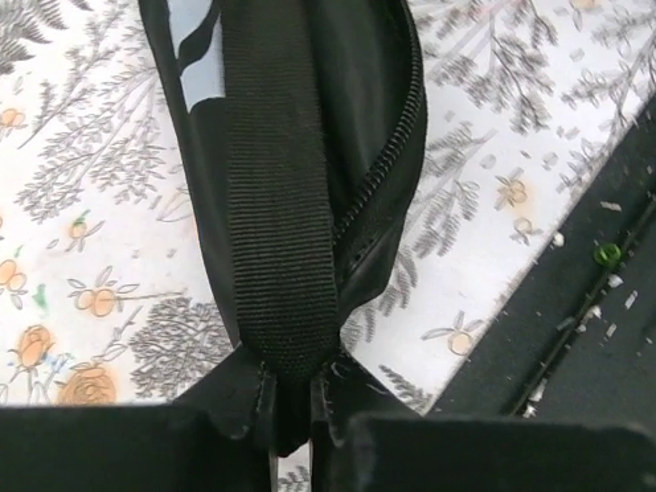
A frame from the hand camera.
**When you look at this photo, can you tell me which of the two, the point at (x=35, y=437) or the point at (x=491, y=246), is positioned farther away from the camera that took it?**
the point at (x=491, y=246)

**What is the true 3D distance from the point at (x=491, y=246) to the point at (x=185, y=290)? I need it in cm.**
around 12.8 cm

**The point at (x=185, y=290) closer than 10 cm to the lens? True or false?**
false

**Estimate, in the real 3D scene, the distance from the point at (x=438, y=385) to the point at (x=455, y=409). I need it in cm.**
around 1.0 cm

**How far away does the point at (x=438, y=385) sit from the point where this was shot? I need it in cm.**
around 18.9 cm

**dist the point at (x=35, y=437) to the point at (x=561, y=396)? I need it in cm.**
around 18.3 cm

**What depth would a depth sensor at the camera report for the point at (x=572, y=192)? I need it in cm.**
around 20.4 cm

